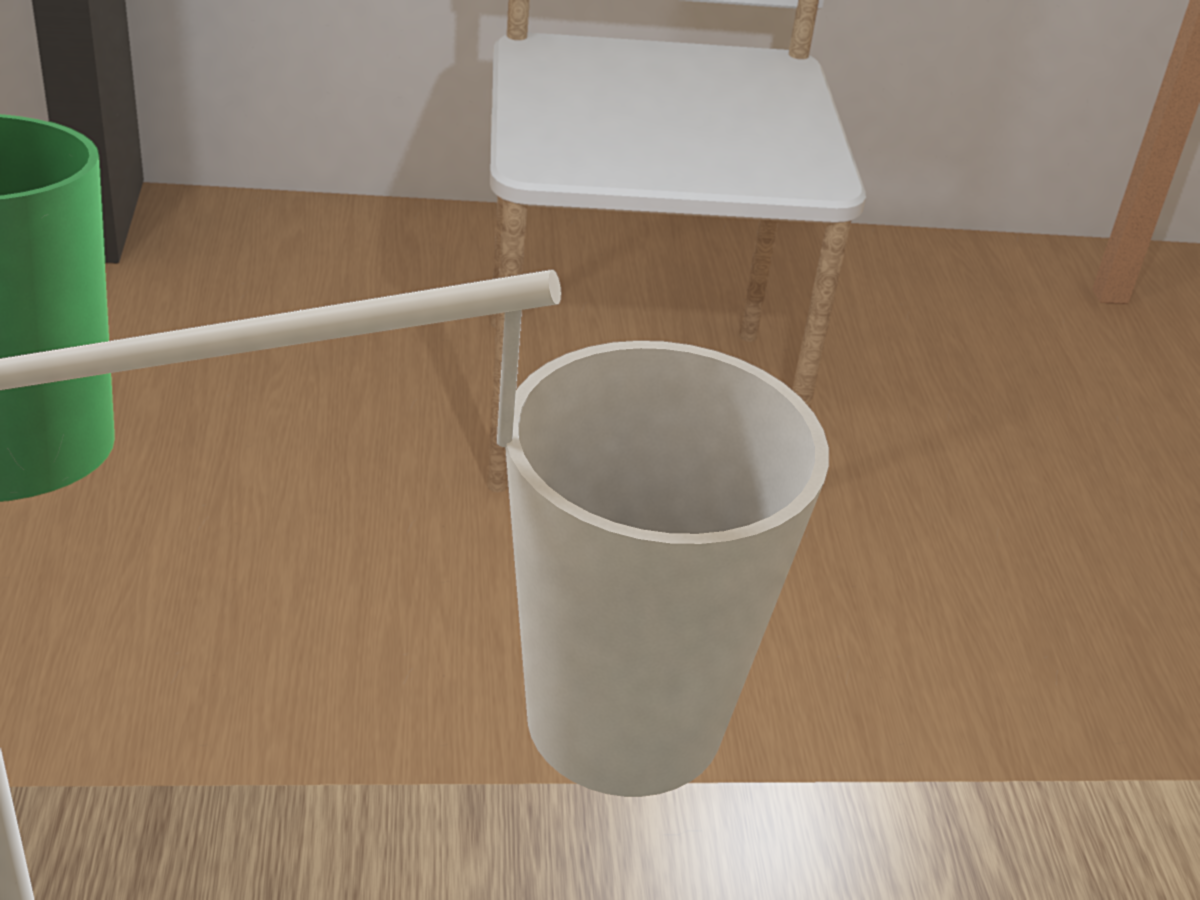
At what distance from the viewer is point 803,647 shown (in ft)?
6.190

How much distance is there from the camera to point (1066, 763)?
5.837 ft

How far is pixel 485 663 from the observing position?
182.0 cm

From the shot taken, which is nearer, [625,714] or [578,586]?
[578,586]

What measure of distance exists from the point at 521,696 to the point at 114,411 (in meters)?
0.738

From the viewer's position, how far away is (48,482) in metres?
0.564

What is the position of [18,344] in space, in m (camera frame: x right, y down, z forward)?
(-0.197, -0.036, 0.532)

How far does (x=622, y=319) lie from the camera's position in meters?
2.406

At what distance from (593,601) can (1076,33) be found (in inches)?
94.60

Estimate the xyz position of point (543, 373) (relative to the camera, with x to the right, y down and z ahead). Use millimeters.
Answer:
(-13, -17, 356)

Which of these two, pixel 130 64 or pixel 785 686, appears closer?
pixel 785 686

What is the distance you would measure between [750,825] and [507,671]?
1.042 metres

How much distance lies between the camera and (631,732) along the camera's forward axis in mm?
361

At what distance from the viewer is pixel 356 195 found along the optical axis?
8.616 ft

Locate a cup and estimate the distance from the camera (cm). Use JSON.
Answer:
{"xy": [640, 600], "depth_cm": 32.8}

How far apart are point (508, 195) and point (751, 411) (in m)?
1.453

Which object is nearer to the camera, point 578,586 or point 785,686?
point 578,586

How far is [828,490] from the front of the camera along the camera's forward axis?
212.5 centimetres
